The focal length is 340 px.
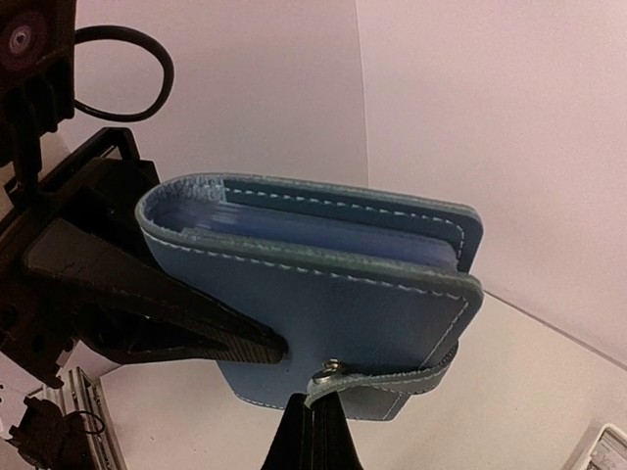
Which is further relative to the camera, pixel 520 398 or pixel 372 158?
pixel 372 158

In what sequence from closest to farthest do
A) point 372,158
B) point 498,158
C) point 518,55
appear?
point 518,55 → point 498,158 → point 372,158

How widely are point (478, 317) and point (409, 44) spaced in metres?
0.532

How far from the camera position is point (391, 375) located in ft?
0.284

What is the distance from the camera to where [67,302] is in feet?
0.276

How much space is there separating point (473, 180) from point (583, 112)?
9.74 inches

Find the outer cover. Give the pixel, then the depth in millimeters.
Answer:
(343, 304), 70 millimeters

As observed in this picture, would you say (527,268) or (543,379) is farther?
(527,268)

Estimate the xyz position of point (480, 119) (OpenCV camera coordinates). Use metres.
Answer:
(0.302, -0.201, 0.510)

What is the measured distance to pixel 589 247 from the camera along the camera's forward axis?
1.369ft

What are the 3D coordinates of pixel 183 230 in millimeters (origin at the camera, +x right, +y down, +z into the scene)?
(-28, -1, 73)

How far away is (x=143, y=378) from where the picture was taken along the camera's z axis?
1.727 feet

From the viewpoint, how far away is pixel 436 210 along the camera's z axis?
0.064 m

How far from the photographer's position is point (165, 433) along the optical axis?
431 mm

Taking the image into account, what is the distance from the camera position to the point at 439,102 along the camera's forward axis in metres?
0.562

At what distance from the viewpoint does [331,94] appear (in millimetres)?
651

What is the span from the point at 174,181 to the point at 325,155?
64.3 cm

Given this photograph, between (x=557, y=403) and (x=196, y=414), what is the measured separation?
0.569m
